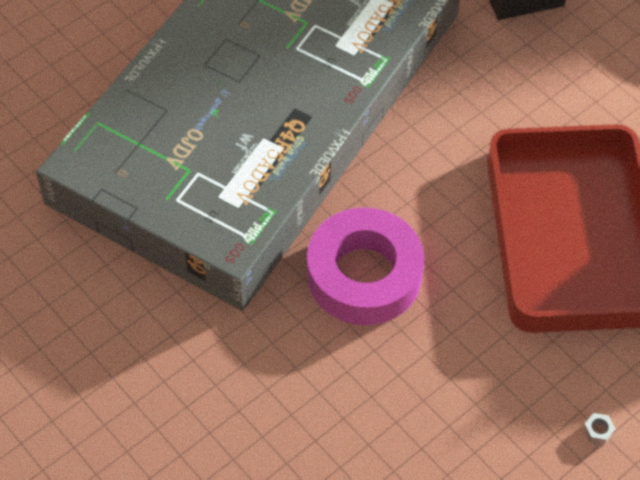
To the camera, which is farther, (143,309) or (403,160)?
(403,160)

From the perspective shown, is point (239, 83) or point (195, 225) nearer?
point (195, 225)

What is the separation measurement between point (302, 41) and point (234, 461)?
241 mm

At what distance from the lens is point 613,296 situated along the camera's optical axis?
0.750 meters

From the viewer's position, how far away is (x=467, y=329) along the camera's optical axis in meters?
0.742

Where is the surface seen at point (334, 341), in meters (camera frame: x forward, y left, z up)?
(0.737, -0.007, -0.052)

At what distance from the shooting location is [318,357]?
28.82 inches

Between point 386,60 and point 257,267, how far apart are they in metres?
0.145

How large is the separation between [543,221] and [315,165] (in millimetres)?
127

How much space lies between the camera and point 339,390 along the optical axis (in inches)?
28.44

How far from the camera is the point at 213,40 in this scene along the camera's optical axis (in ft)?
2.622

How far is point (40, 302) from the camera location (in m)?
0.747

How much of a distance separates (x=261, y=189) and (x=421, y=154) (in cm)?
10.3

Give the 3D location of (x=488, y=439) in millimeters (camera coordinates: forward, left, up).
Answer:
(709, -83, -98)

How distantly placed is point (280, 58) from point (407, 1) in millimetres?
83

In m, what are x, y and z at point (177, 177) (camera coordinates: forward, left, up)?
(0.750, 0.074, 0.032)

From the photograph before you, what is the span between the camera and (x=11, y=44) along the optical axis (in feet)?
2.746

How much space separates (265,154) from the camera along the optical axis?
75.9 cm

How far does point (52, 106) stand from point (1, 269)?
4.26 inches

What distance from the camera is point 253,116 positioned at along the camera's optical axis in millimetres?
772

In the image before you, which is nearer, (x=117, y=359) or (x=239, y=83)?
(x=117, y=359)
